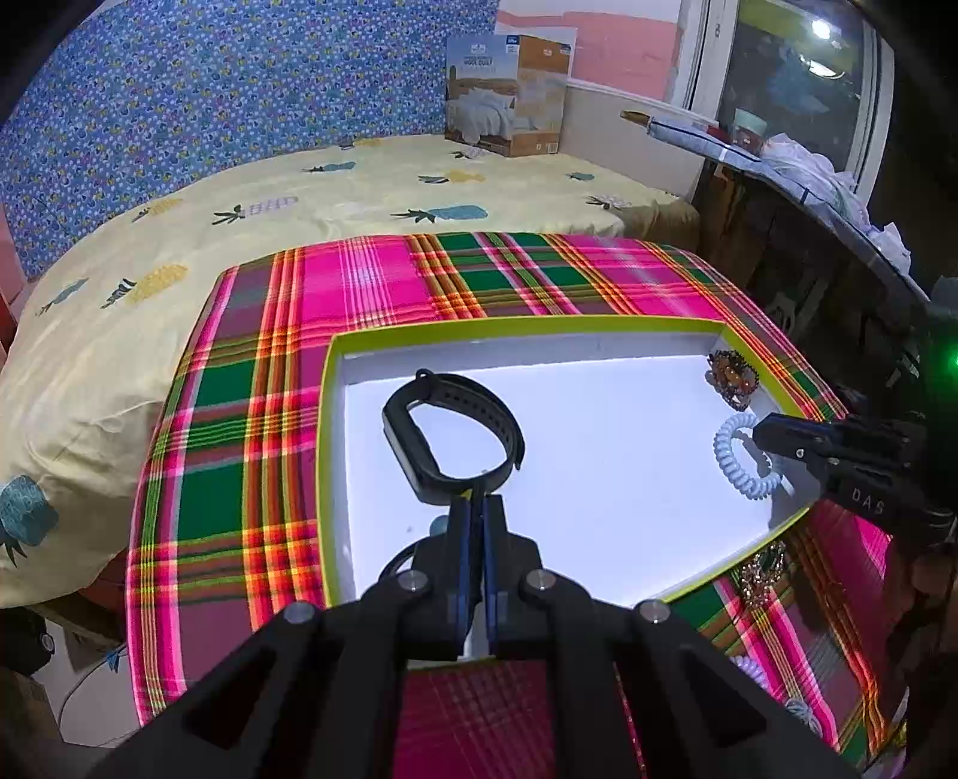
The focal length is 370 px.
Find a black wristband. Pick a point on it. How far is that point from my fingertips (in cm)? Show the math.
Where the fingertips would meet: pixel (473, 507), depth ~ 13.1 cm
Black wristband: pixel (447, 390), depth ~ 17.6 cm
Forward = object depth - fingertip depth = 17.6 - 13.1 = 4.5 cm
Right of the fingertips ~ -1.2 cm
Down from the fingertips ~ -4.5 cm
Total distance = sqrt(forward**2 + right**2 + down**2) = sqrt(4.5**2 + (-1.2)**2 + (-4.5)**2) = 6.5 cm
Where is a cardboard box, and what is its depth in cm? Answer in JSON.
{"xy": [487, 117], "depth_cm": 105.2}
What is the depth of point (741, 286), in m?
1.01
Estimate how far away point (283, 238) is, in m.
0.48
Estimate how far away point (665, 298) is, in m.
0.31
